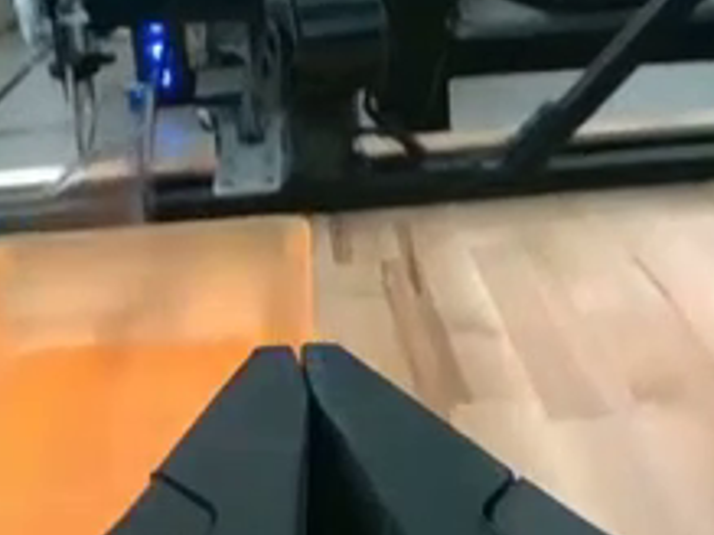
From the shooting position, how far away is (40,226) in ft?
2.418

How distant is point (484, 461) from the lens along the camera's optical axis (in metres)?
0.081

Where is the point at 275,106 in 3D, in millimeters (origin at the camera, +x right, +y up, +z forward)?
(-62, 119, 771)

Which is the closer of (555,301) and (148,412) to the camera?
(148,412)

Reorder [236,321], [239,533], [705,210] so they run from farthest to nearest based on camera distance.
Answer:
[705,210], [236,321], [239,533]

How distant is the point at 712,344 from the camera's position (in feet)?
1.854

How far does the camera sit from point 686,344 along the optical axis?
1.858ft

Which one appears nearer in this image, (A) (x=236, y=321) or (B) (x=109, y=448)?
(B) (x=109, y=448)

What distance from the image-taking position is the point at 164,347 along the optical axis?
23.23 inches

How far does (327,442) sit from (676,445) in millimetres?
426

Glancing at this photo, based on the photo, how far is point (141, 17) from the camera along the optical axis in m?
1.104

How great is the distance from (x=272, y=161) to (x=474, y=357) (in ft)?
1.050

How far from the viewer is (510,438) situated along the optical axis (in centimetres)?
49.2

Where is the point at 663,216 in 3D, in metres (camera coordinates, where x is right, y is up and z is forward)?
(0.198, 0.035, 0.732)

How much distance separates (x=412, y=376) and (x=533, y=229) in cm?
21.4

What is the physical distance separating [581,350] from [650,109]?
15.84 inches

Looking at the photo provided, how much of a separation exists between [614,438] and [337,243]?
0.919 feet

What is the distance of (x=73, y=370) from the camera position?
57.0 cm

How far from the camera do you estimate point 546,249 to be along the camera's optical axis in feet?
2.265

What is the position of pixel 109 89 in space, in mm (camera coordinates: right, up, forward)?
(-303, 216, 1249)

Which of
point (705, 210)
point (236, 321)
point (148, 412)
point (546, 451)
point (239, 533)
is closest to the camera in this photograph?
point (239, 533)

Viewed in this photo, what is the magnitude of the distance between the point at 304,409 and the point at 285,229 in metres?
0.489
